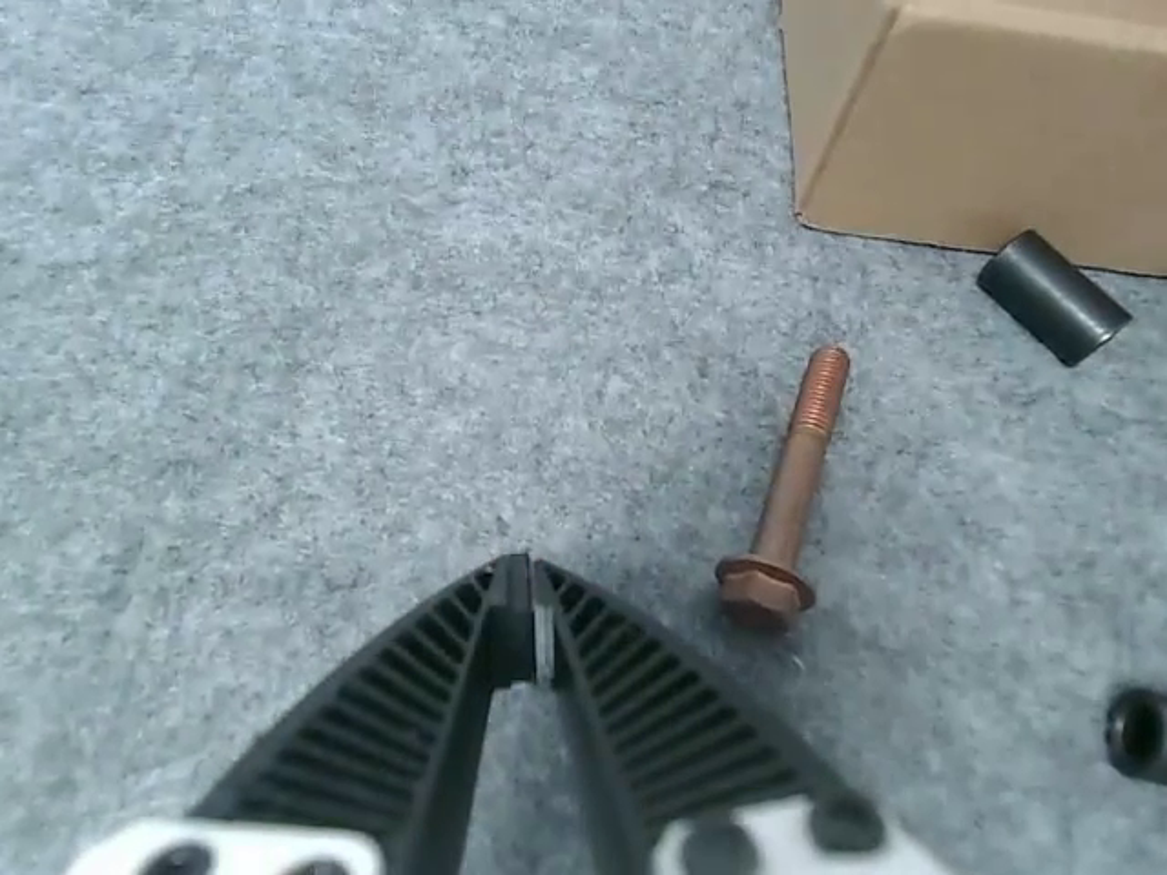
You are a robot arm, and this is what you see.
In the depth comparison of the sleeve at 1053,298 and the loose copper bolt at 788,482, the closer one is the loose copper bolt.
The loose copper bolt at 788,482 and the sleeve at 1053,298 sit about 9 cm from each other.
